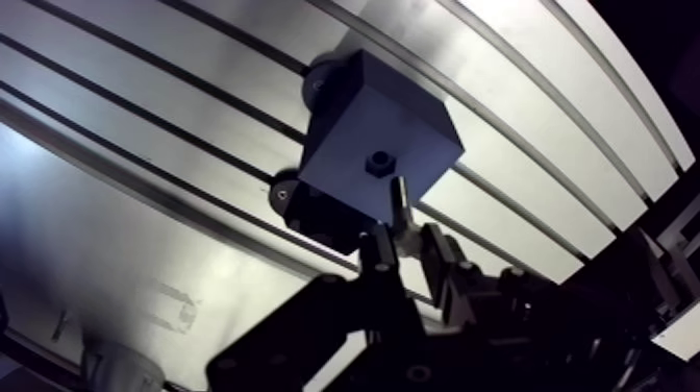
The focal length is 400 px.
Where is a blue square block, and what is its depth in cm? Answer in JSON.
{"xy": [377, 115], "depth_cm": 22.1}
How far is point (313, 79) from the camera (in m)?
0.271
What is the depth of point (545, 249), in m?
0.375
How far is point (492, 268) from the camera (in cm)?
39.4
